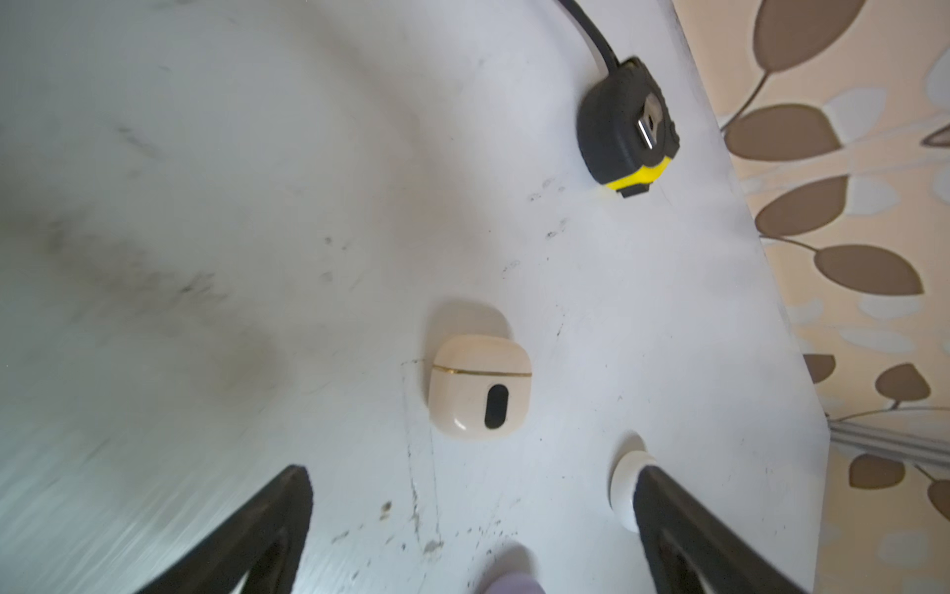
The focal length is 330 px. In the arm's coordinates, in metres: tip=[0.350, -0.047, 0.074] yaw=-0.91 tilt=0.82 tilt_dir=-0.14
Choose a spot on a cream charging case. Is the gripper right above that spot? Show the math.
Cream charging case: at (480, 384)
Going straight down, the gripper lands at: (387, 428)
Gap right in the picture: about 0.033 m
Gap up in the picture: about 0.016 m
Picture right, in the arm's axes = (cos(yaw), sin(yaw)) = (cos(-0.91), sin(-0.91)) = (0.614, -0.790)
Picture up, in the arm's axes = (-sin(yaw), cos(yaw)) = (0.790, 0.614)
Move = gap right * picture right + gap up * picture up = 0.033 * (0.614, -0.790) + 0.016 * (0.790, 0.614) = (0.033, -0.016) m
Target = tip + move = (0.350, -0.047) + (0.033, -0.016) = (0.383, -0.063) m
Distance to move = sqrt(0.033^2 + (-0.016)^2) = 0.037 m
Lined up (within 0.02 m)? 0.037 >= 0.02, so no
